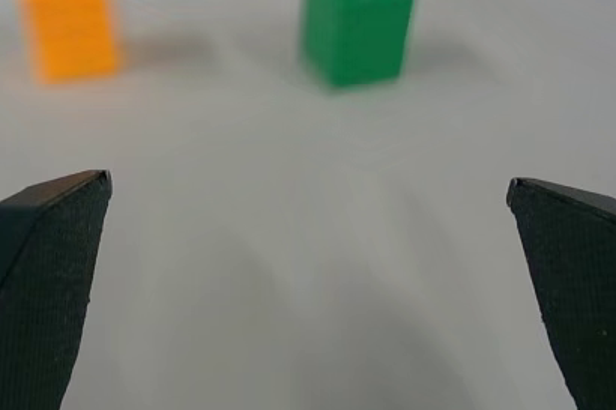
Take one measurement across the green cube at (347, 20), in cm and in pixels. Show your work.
Real size ≈ 4.1 cm
Opposite edges: (302, 18), (408, 24)
Apparent size = √((408 - 302)² + (24 - 18)²) = 106 px
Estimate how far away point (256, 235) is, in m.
0.153
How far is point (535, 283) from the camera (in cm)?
9.5
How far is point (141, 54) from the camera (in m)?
0.232
